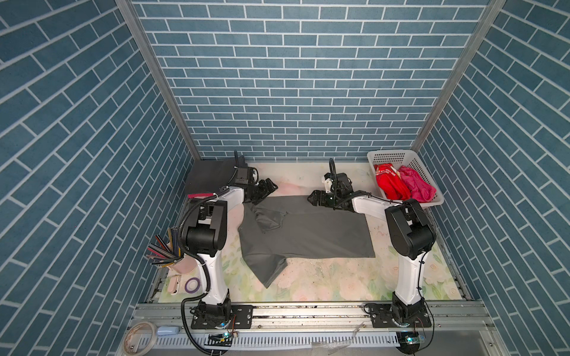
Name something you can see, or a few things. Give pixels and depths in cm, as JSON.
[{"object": "aluminium base rail", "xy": [148, 317], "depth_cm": 76.2}, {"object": "roll of clear tape", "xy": [139, 338], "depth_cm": 71.7}, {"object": "cup of coloured pencils", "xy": [173, 256], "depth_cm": 80.4}]
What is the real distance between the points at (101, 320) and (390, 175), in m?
1.128
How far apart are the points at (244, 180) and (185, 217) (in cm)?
35.3
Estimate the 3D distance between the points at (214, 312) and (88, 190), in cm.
49.5
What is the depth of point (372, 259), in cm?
88.3
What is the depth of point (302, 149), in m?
1.207
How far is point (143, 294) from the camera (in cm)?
80.9
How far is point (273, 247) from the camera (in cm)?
91.8
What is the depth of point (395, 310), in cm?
66.9
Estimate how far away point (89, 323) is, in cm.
60.0
